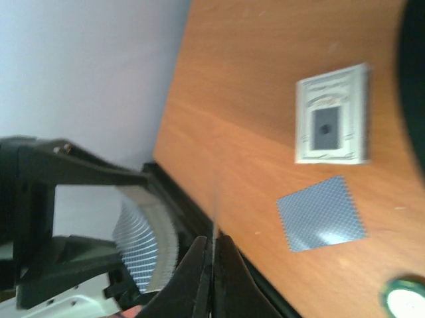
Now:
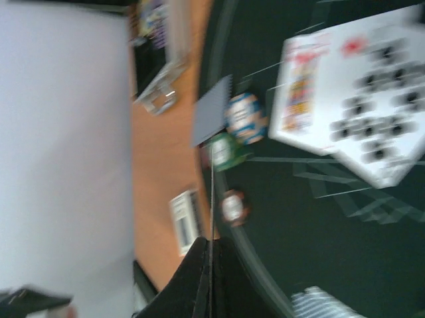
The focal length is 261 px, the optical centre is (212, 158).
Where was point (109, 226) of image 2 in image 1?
[128, 114]
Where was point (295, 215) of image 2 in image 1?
out of view
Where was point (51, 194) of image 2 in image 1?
[64, 42]
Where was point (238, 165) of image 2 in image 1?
out of view
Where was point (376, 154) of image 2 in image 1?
out of view
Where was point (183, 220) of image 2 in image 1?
[328, 111]
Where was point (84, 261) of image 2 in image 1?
[87, 147]
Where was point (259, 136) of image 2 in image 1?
out of view
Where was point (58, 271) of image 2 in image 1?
hidden
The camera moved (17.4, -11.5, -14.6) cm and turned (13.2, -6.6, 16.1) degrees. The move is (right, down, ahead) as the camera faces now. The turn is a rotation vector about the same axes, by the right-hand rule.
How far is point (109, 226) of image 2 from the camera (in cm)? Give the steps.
In image 1: (128, 114)
Lens distortion: small
With the camera's turn undone = (128, 114) rotated by (-13.2, 6.6, -16.1) degrees = (160, 194)
Parallax in x = 160 - 109 = 51 px
Pixels from centre = 160 - 212 = -52 px
Depth = (focal length × move right - pixels from centre × move ahead) / parallax = (261 × 17.4 - (-52) × (-14.6)) / 51 = (4541.4 - 759.2) / 51 = 3782.2 / 51 = 74.2 cm
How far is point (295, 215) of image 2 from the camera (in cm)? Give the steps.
In image 1: out of view, so can't triangulate
Estimated depth ≈ 22.3 cm
